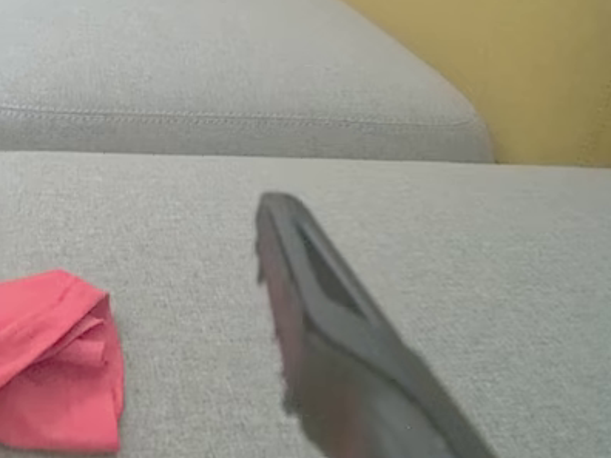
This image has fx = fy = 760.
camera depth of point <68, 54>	27.1 in
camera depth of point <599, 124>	31.1 in
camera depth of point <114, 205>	16.8 in
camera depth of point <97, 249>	15.0 in
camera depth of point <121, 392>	11.7 in
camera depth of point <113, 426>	10.7 in
